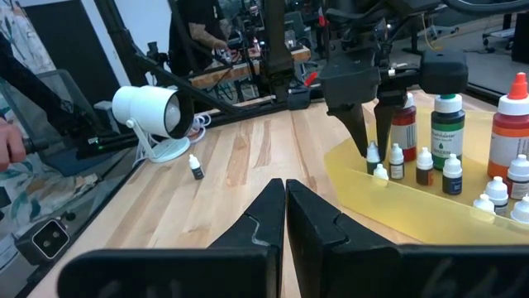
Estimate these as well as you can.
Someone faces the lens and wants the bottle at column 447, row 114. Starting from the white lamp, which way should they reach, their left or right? left
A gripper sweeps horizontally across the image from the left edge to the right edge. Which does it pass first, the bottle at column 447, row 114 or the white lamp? the white lamp
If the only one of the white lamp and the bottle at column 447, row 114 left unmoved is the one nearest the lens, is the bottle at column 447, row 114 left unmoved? yes
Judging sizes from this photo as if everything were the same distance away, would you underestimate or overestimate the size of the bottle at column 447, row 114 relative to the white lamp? overestimate
